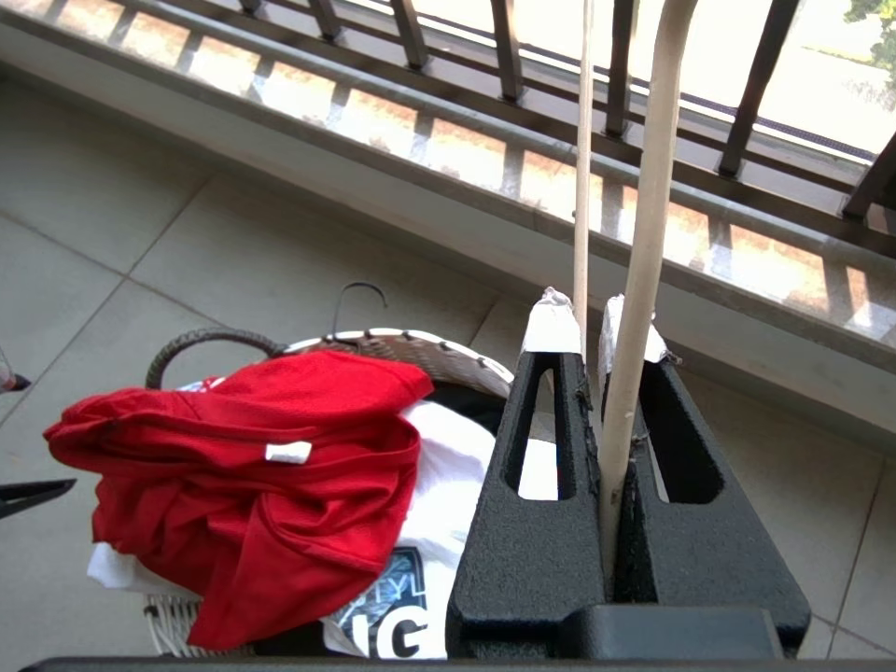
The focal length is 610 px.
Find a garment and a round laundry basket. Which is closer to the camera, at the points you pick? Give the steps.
Garment: pixel (262, 533), depth ≈ 43.5 cm
Round laundry basket: pixel (454, 365), depth ≈ 54.8 cm
Comparison: 43.5 < 54.8
Answer: garment
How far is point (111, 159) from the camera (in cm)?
110.6
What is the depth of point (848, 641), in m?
0.716
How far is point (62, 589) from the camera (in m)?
0.808
